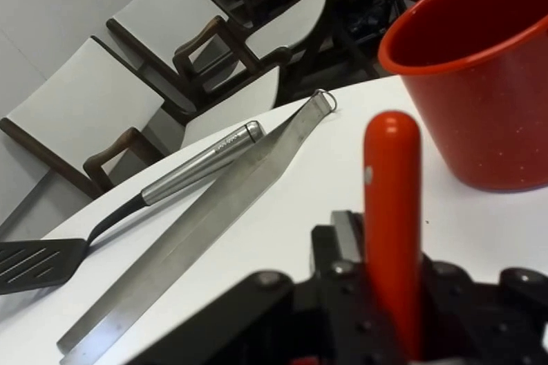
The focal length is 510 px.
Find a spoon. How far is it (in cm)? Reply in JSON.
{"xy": [392, 200], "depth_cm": 11.5}
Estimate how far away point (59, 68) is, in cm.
159.5
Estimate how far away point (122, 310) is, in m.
0.355
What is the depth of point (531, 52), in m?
0.192
